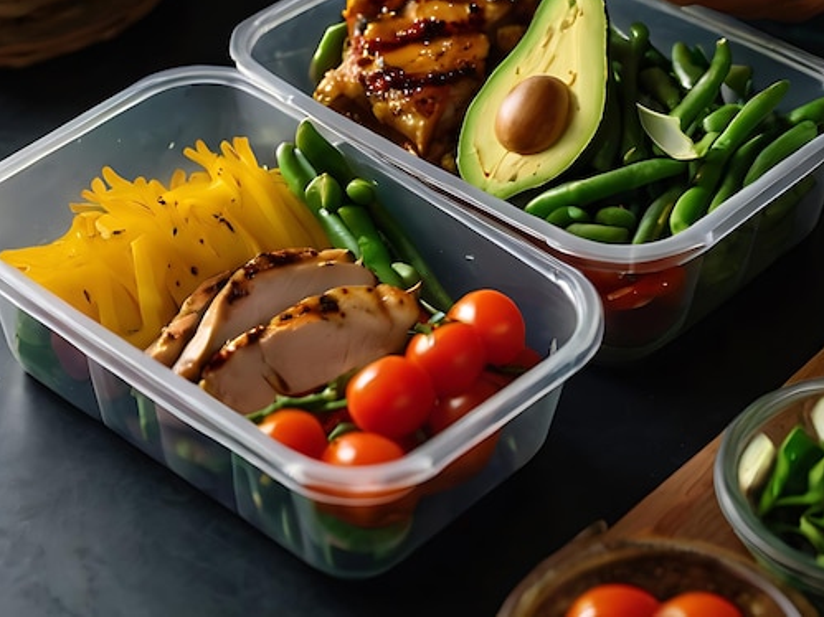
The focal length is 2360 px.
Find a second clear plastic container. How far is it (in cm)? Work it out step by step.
Location: (611, 269)
Edge pixels: (279, 2), (809, 230)
Size in pixels = √((809 - 279)² + (230 - 2)²) = 577 px
Actual size ≈ 20.5 cm
Distance = focal length × actual size / size in pixels = 2360 × 20.5 / 577 = 83.8 cm
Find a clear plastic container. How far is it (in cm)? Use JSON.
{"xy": [207, 424], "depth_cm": 72.1}
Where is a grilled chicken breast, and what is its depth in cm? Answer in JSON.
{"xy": [428, 51], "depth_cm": 87.8}
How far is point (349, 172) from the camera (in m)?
0.844
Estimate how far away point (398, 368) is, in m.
0.729
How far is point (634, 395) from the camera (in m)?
0.792
